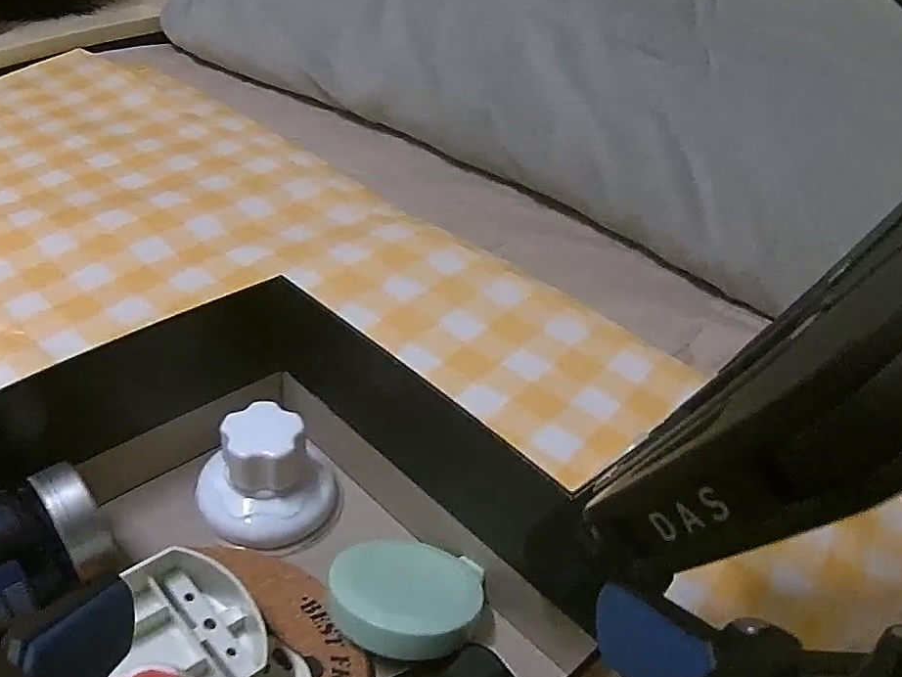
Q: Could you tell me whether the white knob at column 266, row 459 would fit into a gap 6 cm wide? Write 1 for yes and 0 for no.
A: 1
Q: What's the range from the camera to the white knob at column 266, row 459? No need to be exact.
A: approx. 24 cm
